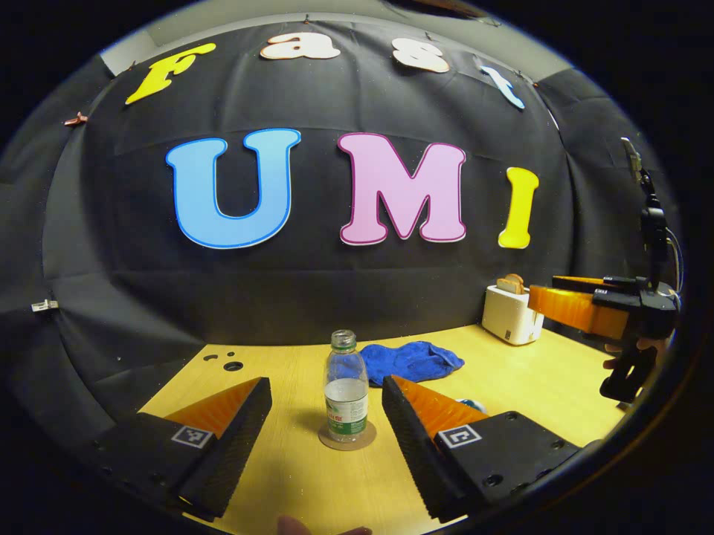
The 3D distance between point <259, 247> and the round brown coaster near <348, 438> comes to 480 mm.
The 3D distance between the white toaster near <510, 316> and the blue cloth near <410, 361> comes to 360 mm.
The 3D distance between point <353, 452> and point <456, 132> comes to 853 mm.
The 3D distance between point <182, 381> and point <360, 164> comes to 737 mm.
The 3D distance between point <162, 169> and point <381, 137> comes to 551 mm.
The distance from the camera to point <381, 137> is 505 mm.
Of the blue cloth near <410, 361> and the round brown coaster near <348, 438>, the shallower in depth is the round brown coaster.
